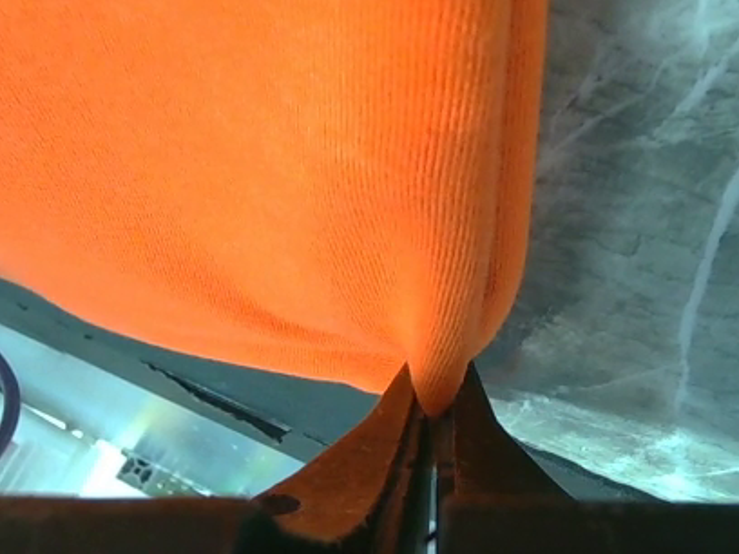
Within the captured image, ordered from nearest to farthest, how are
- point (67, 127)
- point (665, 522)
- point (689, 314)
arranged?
1. point (665, 522)
2. point (689, 314)
3. point (67, 127)

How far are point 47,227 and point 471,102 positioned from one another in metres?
0.105

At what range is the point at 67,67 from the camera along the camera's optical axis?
10.7 cm

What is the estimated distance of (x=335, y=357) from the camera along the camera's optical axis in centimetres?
15.2

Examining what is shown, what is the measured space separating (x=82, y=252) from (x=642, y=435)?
11.7 centimetres

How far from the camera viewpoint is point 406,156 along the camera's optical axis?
84 millimetres

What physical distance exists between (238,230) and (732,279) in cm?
7.6

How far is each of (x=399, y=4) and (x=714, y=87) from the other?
3.1 cm

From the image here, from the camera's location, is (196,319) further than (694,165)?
Yes

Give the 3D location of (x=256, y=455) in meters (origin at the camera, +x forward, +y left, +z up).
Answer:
(0.331, 0.050, -0.081)

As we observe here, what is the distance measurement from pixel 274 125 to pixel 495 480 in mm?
52

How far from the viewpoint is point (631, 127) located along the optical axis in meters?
0.073

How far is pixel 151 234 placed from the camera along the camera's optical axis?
0.440ft

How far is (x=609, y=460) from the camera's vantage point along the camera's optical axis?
0.154 meters

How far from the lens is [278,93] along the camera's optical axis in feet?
0.293

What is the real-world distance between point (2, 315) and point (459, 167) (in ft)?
1.007

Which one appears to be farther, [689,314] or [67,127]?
[67,127]

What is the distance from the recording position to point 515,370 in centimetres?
13.8

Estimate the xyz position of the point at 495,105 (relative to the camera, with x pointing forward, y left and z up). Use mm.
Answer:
(73, -13, 18)

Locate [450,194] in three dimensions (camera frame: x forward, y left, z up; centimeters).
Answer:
(8.5, -1.0, 1.0)

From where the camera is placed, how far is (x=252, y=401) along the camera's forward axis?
24.8 centimetres

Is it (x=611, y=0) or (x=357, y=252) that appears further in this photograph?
(x=357, y=252)

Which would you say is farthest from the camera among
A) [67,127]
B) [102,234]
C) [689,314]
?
[102,234]
